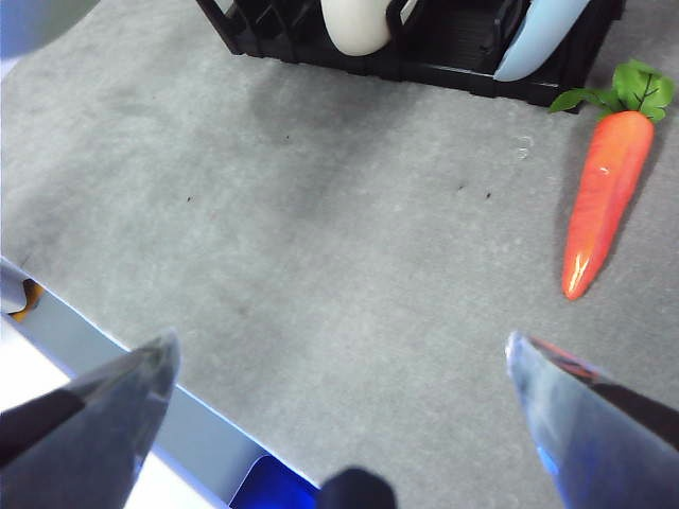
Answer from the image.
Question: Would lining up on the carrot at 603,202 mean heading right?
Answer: Yes

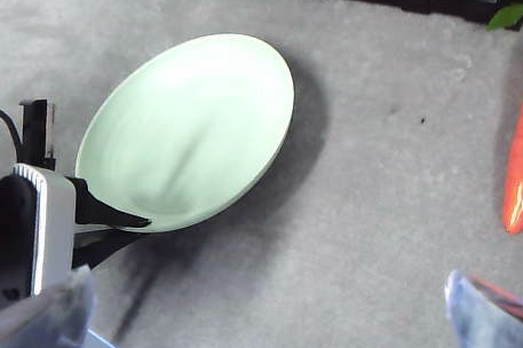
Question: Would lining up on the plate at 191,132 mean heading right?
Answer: No

